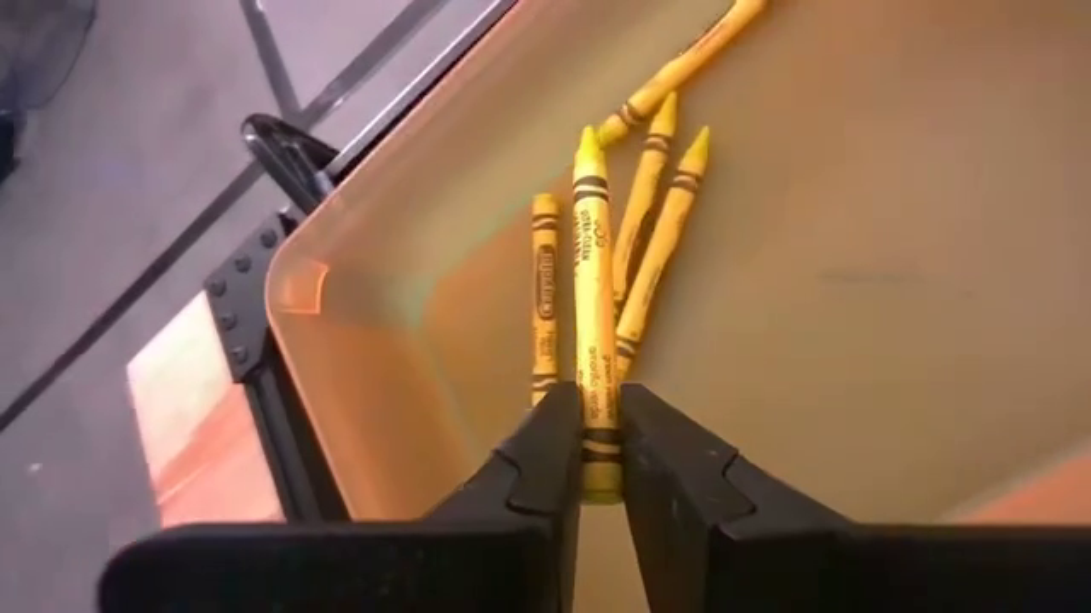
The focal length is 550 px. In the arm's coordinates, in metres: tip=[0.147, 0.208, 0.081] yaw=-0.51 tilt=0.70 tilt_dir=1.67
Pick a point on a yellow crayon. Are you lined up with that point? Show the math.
Yellow crayon: pixel (590, 307)
Going straight down, the gripper lands at: (689, 415)
Gap right in the picture ≈ 0.000 m
Gap up in the picture ≈ 0.020 m
Picture right, in the arm's axes = (cos(yaw), sin(yaw)) = (cos(-0.51), sin(-0.51)) = (0.873, -0.488)
Picture up, in the arm's axes = (-sin(yaw), cos(yaw)) = (0.488, 0.873)
Move = gap right · picture right + gap up · picture up = 0.000 · (0.873, -0.488) + 0.020 · (0.488, 0.873) = (0.010, 0.017) m
Target = tip + move = (0.147, 0.208) + (0.010, 0.017) = (0.157, 0.225) m
Distance to move = √(0.010² + 0.017²) = 0.01972 m
Lined up (within 0.02 m)? 0.01972 < 0.02, so yes
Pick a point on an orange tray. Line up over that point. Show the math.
Orange tray: pixel (887, 256)
Going straight down, the gripper lands at: (689, 415)
Gap right in the picture ≈ 0.062 m
Gap up in the picture ≈ 0.047 m
Picture right, in the arm's axes = (cos(yaw), sin(yaw)) = (cos(-0.51), sin(-0.51)) = (0.873, -0.488)
Picture up, in the arm's axes = (-sin(yaw), cos(yaw)) = (0.488, 0.873)
Move = gap right · picture right + gap up · picture up = 0.062 · (0.873, -0.488) + 0.047 · (0.488, 0.873) = (0.077, 0.011) m
Target = tip + move = (0.147, 0.208) + (0.077, 0.011) = (0.224, 0.219) m
Distance to move = √(0.077² + 0.011²) = 0.078 m
Lined up before the move (within 0.02 m)? 0.078 ≥ 0.02, so no
